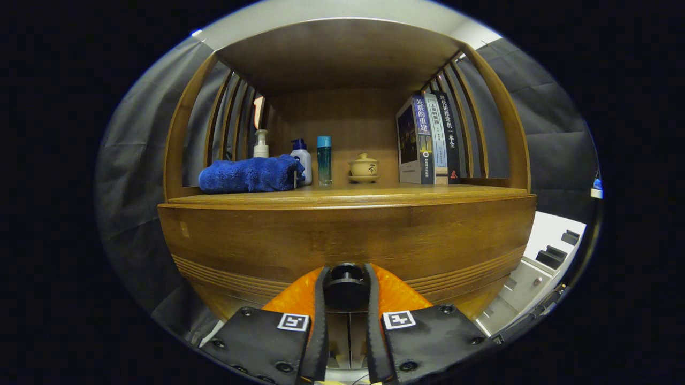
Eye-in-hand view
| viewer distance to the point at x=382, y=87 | 0.492m |
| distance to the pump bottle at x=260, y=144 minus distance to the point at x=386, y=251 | 0.277m |
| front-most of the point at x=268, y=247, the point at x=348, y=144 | The point at x=268, y=247 |
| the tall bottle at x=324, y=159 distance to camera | 0.465m |
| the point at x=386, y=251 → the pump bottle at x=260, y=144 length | 0.477m |
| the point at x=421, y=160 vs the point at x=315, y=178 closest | The point at x=421, y=160 |
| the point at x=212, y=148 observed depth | 0.285m |
